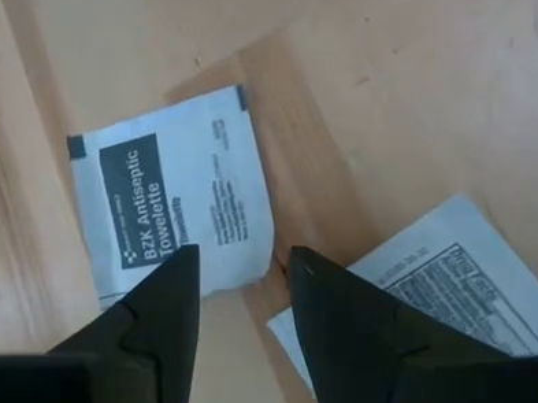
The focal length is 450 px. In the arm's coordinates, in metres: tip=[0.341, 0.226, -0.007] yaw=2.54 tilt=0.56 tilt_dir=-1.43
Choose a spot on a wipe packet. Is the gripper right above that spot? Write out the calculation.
Wipe packet: at (173, 199)
Where the gripper would land: (258, 258)
Gap right in the picture ≈ -0.025 m
Gap up in the picture ≈ 0.015 m
Picture right, in the arm's axes = (cos(yaw), sin(yaw)) = (cos(2.54), sin(2.54)) = (-0.824, 0.566)
Picture up, in the arm's axes = (-sin(yaw), cos(yaw)) = (-0.566, -0.824)
Move = gap right * picture right + gap up * picture up = -0.025 * (-0.824, 0.566) + 0.015 * (-0.566, -0.824) = (0.012, -0.027) m
Goal = tip + move = (0.341, 0.226) + (0.012, -0.027) = (0.353, 0.199) m
Length of the move = sqrt(0.012^2 + (-0.027)^2) = 0.030 m
Lined up (within 0.02 m)? 0.030 >= 0.02, so no
